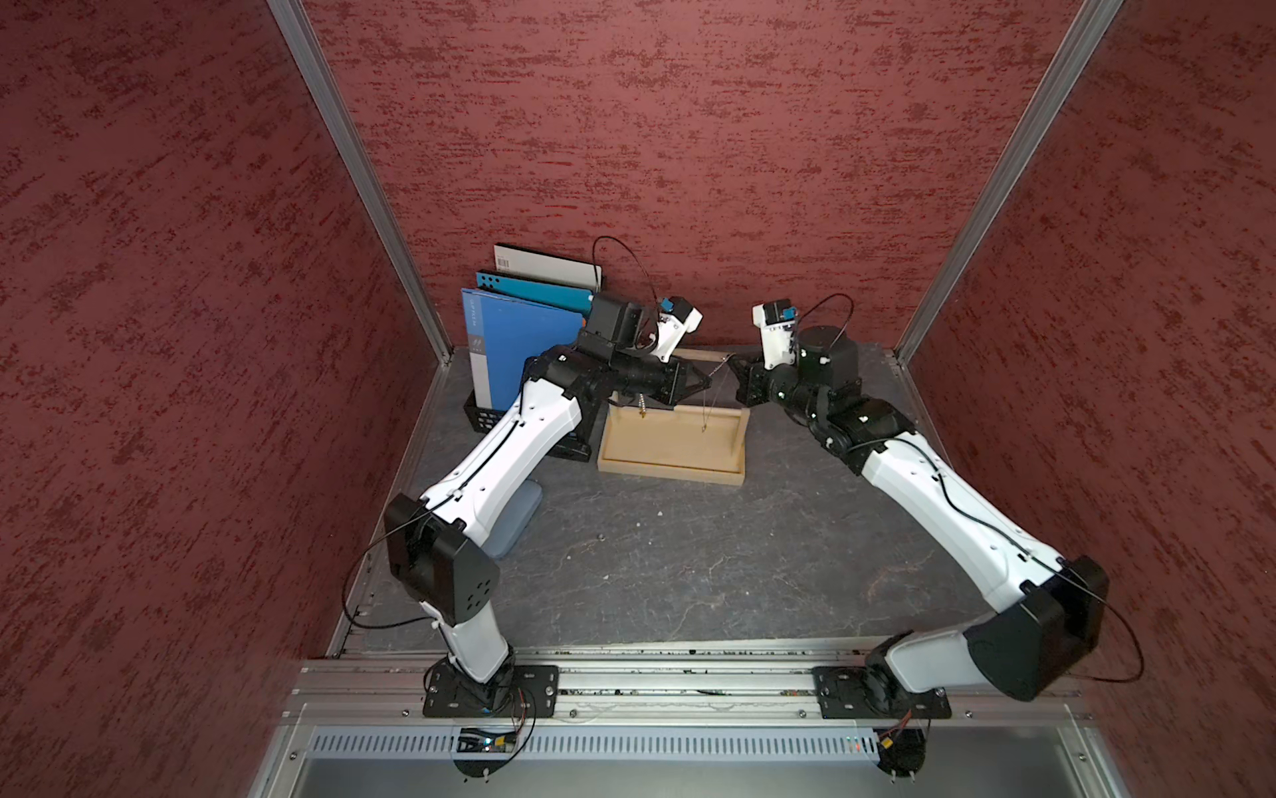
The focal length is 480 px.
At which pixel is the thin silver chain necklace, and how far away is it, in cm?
(706, 411), 93.4 cm
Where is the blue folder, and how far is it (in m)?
(500, 328), 0.901 m
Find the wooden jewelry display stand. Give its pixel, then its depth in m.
(705, 444), 1.045 m
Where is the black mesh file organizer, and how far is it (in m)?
(574, 446), 1.025 m
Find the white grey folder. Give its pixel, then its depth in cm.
(528, 264), 100.8 cm
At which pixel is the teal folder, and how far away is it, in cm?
(577, 299), 93.4 cm
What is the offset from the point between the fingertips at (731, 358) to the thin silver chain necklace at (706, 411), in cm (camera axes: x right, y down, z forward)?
-2.2, 9.0, 16.9
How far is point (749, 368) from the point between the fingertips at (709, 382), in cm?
9.5
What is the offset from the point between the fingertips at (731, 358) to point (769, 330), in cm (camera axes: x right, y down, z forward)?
3.8, -3.2, -9.8
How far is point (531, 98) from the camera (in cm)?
80.9
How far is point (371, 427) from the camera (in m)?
0.956
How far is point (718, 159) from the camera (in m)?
0.890
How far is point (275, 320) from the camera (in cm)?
71.1
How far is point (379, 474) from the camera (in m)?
0.994
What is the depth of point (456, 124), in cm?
84.5
